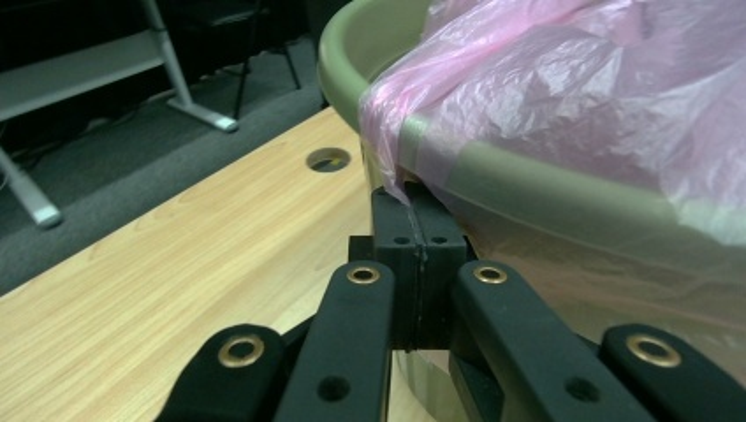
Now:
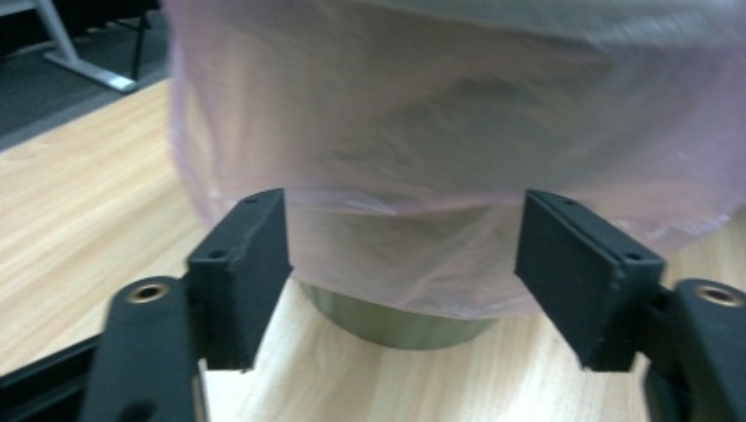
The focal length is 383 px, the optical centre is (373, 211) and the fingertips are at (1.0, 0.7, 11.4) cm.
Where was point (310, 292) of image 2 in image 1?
[407, 379]
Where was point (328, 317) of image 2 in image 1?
[422, 404]
